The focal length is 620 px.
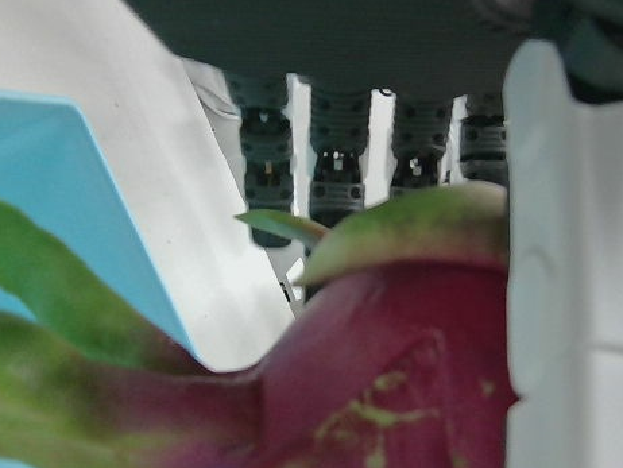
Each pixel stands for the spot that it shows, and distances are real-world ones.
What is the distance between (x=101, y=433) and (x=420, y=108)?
0.358 feet

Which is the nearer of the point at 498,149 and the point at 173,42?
the point at 173,42

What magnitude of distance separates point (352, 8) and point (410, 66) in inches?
0.64

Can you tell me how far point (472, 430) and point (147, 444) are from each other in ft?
0.18

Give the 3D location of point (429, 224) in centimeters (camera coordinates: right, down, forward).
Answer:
(2.0, -0.2, 10.4)

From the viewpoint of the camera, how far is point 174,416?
11.0 centimetres

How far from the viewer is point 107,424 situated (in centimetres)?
11.0

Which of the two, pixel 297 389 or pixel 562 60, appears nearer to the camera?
pixel 562 60

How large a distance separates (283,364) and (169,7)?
0.06m

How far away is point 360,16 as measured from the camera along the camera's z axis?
9.1 cm

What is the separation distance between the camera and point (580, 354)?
0.217 ft

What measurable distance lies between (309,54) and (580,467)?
0.242ft

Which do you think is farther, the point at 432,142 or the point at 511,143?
the point at 432,142

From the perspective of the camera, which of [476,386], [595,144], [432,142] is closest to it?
[595,144]

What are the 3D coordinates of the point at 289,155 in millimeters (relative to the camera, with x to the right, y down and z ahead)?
(-7, -24, 194)

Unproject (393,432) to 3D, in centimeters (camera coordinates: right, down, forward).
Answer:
(1.2, 3.0, 9.2)

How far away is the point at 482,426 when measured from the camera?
89mm

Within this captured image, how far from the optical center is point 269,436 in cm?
10.4

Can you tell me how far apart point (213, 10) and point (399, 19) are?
0.095 ft

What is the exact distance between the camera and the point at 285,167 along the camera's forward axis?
19.5 centimetres

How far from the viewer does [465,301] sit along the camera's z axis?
0.317 ft

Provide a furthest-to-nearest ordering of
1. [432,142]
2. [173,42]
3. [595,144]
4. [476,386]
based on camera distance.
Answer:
[432,142], [173,42], [476,386], [595,144]

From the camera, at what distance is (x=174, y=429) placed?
108mm
